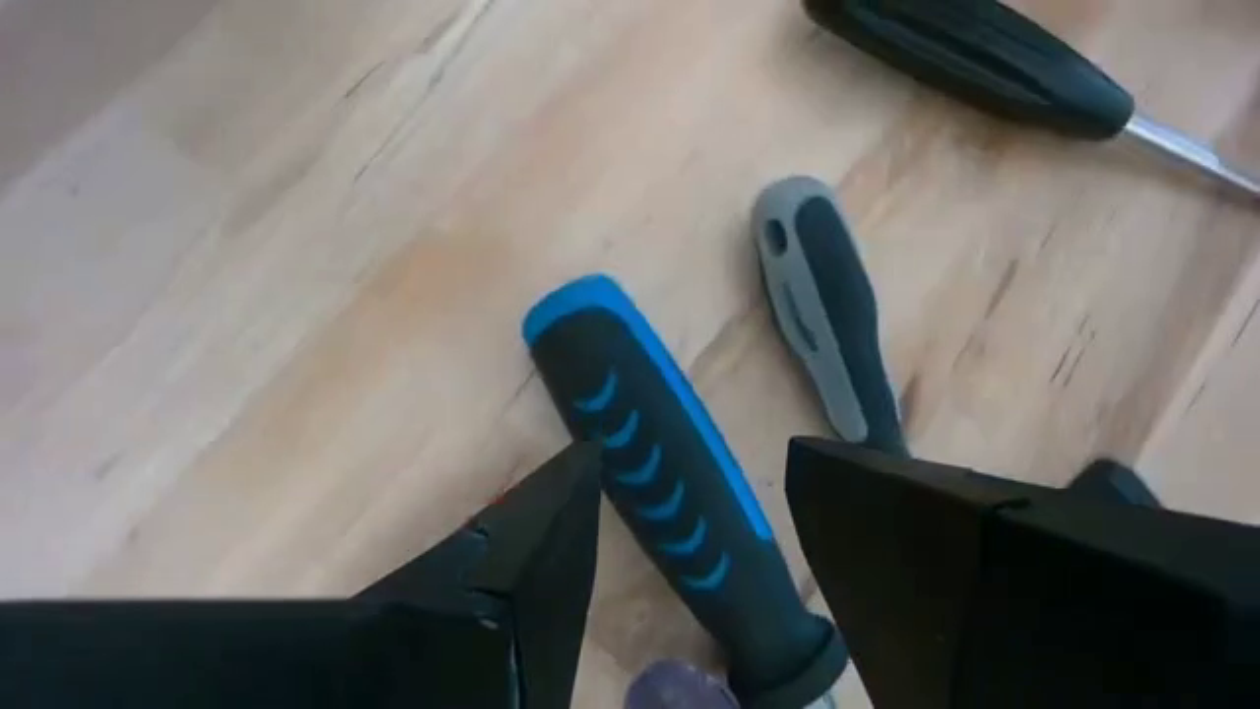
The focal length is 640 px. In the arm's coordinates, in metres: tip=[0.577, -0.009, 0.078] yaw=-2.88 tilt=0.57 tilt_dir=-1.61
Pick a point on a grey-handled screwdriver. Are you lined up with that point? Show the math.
Grey-handled screwdriver: at (827, 325)
Going straight down, the gripper lands at: (644, 475)
Gap right in the image ≈ 0.055 m
Gap up in the image ≈ 0.041 m
Image right, in the arm's axes = (cos(yaw), sin(yaw)) = (cos(-2.88), sin(-2.88)) = (-0.966, -0.259)
Image up, in the arm's axes = (-sin(yaw), cos(yaw)) = (0.259, -0.966)
Move = gap right × image right + gap up × image up = 0.055 × (-0.966, -0.259) + 0.041 × (0.259, -0.966) = (-0.043, -0.054) m
Goal = tip + move = (0.577, -0.009) + (-0.043, -0.054) = (0.534, -0.063) m
Length of the move = √((-0.043)² + (-0.054)²) = 0.069 m
Lined up (within 0.02 m)? 0.069 ≥ 0.02, so no
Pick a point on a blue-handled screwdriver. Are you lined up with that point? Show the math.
Blue-handled screwdriver: at (660, 473)
Going straight down, the gripper lands at: (644, 475)
Gap right in the image ≈ 0.004 m
Gap up in the image ≈ 0.001 m
Image right, in the arm's axes = (cos(yaw), sin(yaw)) = (cos(-2.88), sin(-2.88)) = (-0.966, -0.259)
Image up, in the arm's axes = (-sin(yaw), cos(yaw)) = (0.259, -0.966)
Move = gap right × image right + gap up × image up = 0.004 × (-0.966, -0.259) + 0.001 × (0.259, -0.966) = (-0.004, -0.002) m
Goal = tip + move = (0.577, -0.009) + (-0.004, -0.002) = (0.573, -0.011) m
Length of the move = √((-0.004)² + (-0.002)²) = 0.004 m
Lined up (within 0.02 m)? 0.004 < 0.02, so yes
